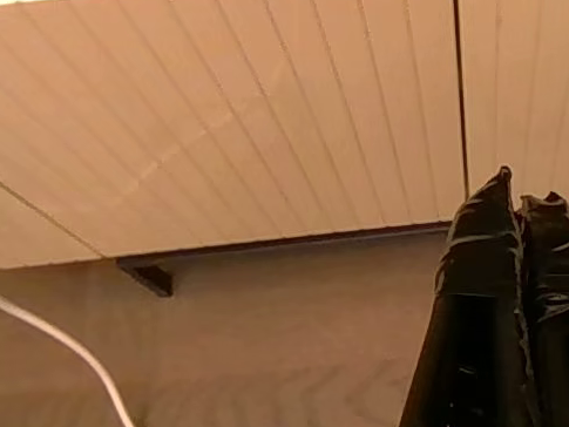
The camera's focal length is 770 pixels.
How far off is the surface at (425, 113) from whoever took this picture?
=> 18.7 in, roughly.
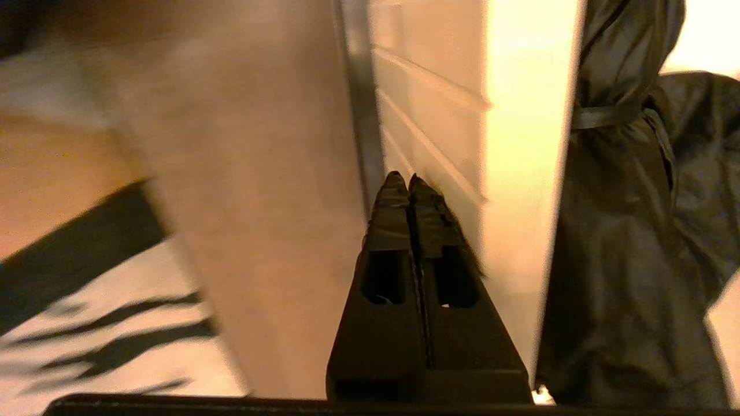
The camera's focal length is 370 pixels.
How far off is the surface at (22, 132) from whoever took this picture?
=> 16.4 in, roughly.
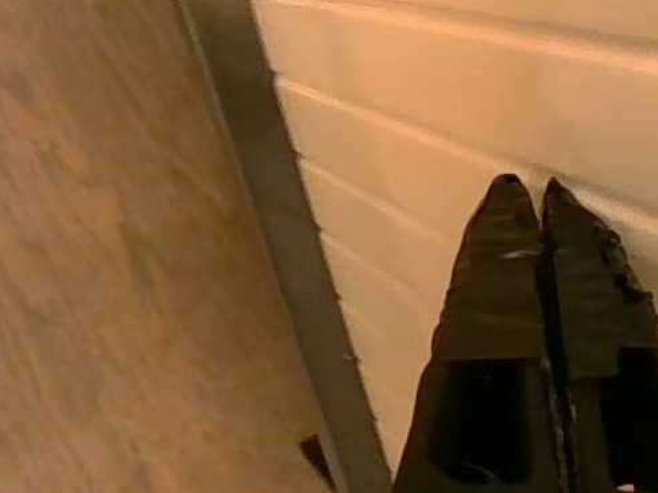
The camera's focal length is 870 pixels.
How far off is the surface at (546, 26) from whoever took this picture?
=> 6.4 in, roughly.
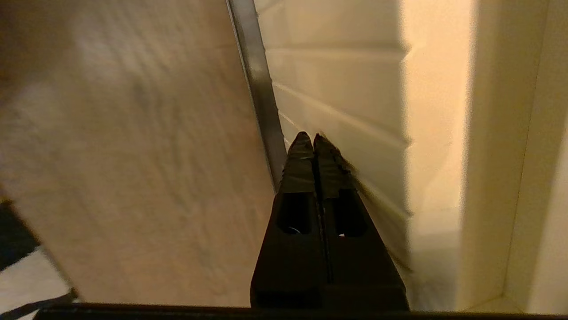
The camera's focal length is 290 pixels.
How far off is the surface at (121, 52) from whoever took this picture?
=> 16.5 in, roughly.
